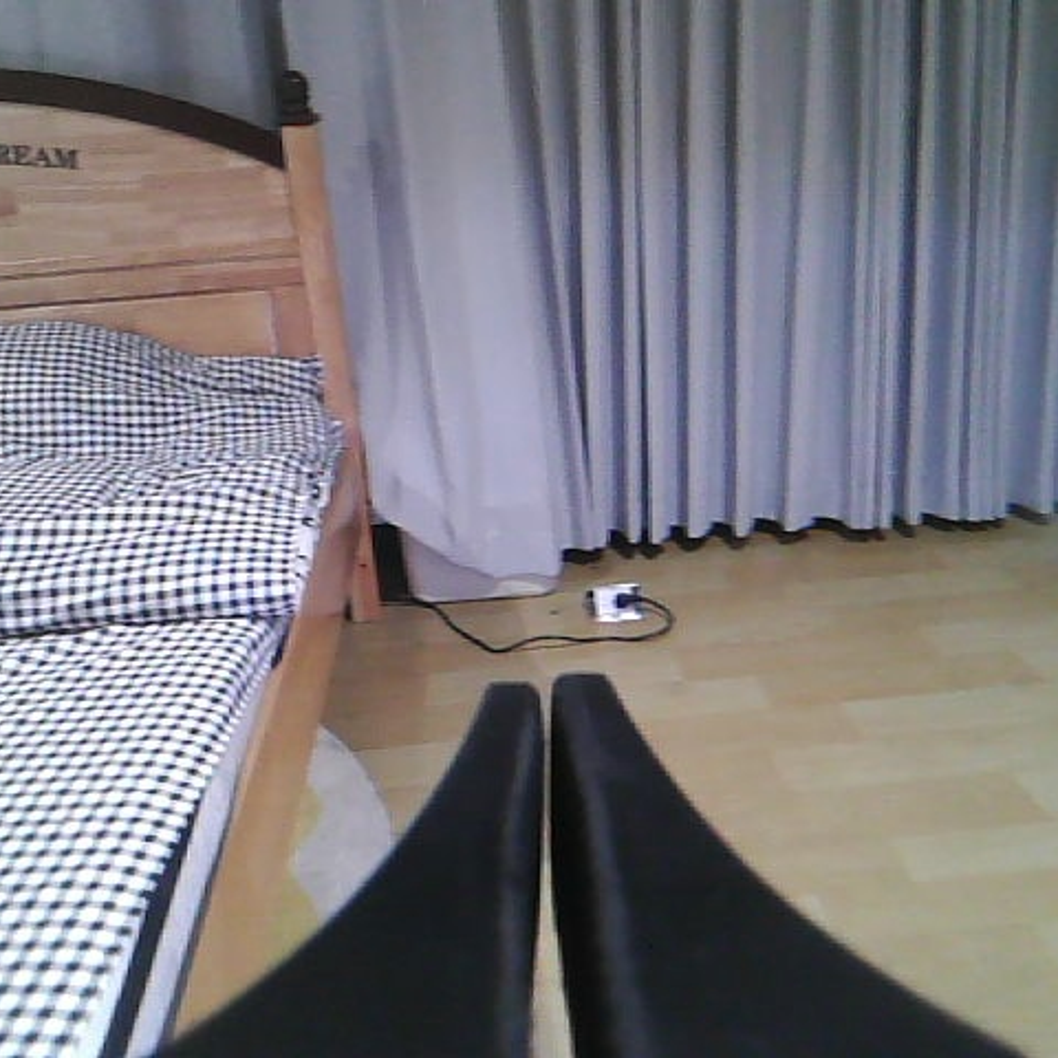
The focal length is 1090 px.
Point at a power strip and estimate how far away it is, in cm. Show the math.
Location: (611, 605)
Edges: (585, 603), (640, 603)
Size in the image = 640 - 585 = 55 px
True size ≈ 11.9 cm
Distance = focal length × true size / size in the image = 1090 × 11.9 / 55 = 235.8 cm
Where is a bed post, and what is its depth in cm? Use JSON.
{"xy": [296, 115], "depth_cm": 204.4}
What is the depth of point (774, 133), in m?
2.362
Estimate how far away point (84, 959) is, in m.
0.788
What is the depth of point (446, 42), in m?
2.159
